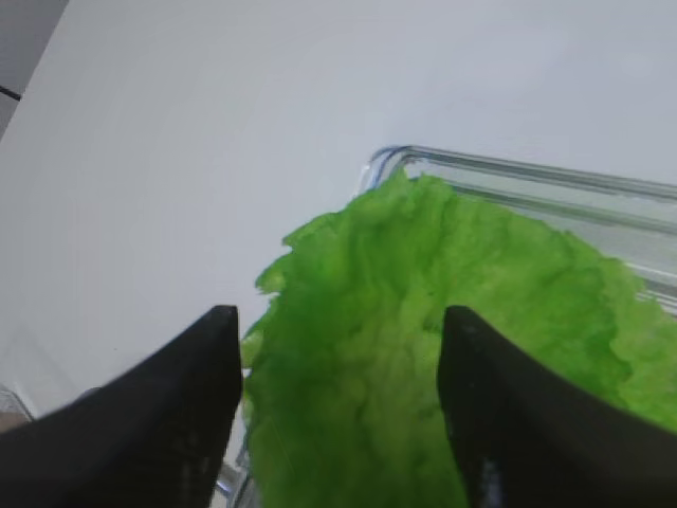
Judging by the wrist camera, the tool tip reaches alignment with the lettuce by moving down.
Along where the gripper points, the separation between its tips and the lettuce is 0.6 inches.
